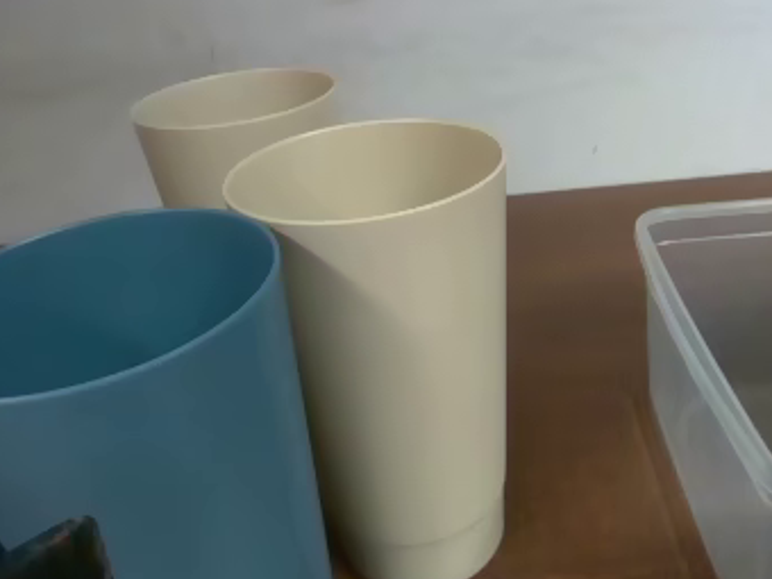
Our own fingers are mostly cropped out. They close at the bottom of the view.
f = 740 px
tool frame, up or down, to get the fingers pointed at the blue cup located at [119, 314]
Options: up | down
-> down
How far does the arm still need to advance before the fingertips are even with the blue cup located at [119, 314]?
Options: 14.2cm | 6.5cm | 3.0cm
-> 14.2cm
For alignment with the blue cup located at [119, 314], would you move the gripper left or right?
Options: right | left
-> left
